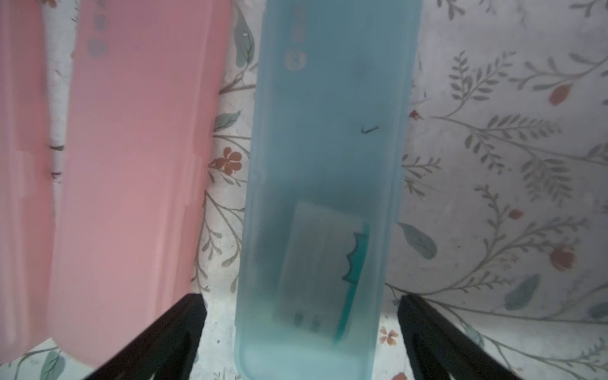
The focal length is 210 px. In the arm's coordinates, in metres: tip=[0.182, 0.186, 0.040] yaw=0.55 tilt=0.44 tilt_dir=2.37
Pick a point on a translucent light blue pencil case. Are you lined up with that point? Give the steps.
Translucent light blue pencil case: at (338, 52)
Spot straight below the gripper: (308, 275)
Offset right in the picture: about 0.017 m
Offset up in the picture: about 0.121 m
Picture right, in the arm's axes = (cos(yaw), sin(yaw)) = (cos(0.55), sin(0.55)) = (0.853, 0.523)
Picture up, in the arm's axes = (-sin(yaw), cos(yaw)) = (-0.523, 0.853)
Move = offset right * picture right + offset up * picture up = 0.017 * (0.853, 0.523) + 0.121 * (-0.523, 0.853) = (-0.049, 0.112) m
Goal = tip + move = (0.182, 0.186) + (-0.049, 0.112) = (0.133, 0.298) m
Distance to move = sqrt((-0.049)^2 + 0.112^2) = 0.122 m
Lined up (within 0.02 m)? 0.122 >= 0.02, so no
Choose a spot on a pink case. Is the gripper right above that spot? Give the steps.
Pink case: at (150, 52)
Spot straight below the gripper: (308, 275)
Offset right in the picture: about -0.096 m
Offset up in the picture: about 0.125 m
Picture right, in the arm's axes = (cos(yaw), sin(yaw)) = (cos(0.55), sin(0.55)) = (0.853, 0.523)
Picture up, in the arm's axes = (-sin(yaw), cos(yaw)) = (-0.523, 0.853)
Move = offset right * picture right + offset up * picture up = -0.096 * (0.853, 0.523) + 0.125 * (-0.523, 0.853) = (-0.147, 0.056) m
Goal = tip + move = (0.182, 0.186) + (-0.147, 0.056) = (0.035, 0.242) m
Distance to move = sqrt((-0.147)^2 + 0.056^2) = 0.157 m
Lined up (within 0.02 m)? 0.157 >= 0.02, so no
